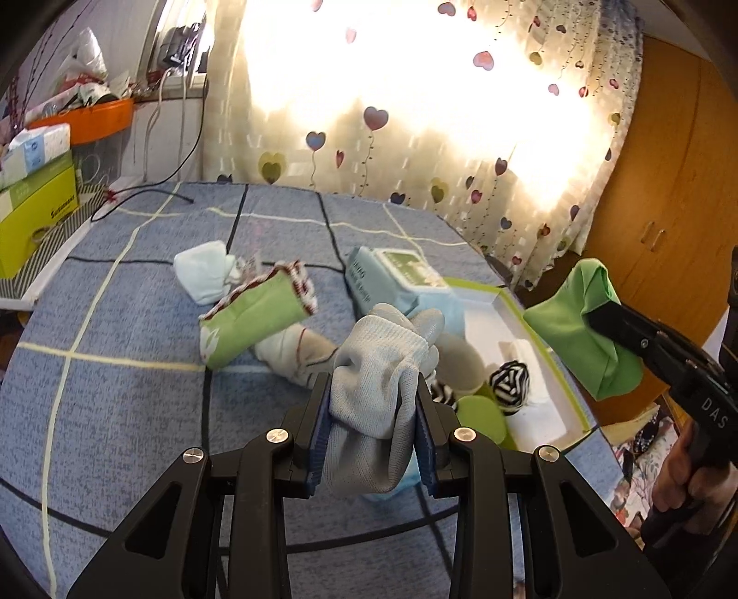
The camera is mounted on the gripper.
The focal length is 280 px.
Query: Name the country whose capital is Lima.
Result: Peru
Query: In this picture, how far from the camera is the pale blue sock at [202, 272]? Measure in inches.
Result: Roughly 10.1 inches.
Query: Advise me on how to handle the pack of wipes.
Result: Grip it gently by its sides so the soft packaging isn't crushed or torn.
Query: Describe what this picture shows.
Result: Two black grippers hold pieces of fabric over a blue checked surface with other cloth items, a pack of wipes and a white tray with a green rim, in front of a bright window with heart-patterned curtains.
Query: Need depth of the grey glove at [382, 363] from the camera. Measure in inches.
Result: Its depth is about 4.1 inches.
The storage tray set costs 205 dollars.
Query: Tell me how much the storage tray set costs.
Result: It costs 205 dollars.
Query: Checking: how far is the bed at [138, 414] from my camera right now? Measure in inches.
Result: It's about 6.4 inches away.
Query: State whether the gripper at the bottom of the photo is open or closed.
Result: It is closed around a piece of grey fabric, with its jaws held apart by it.
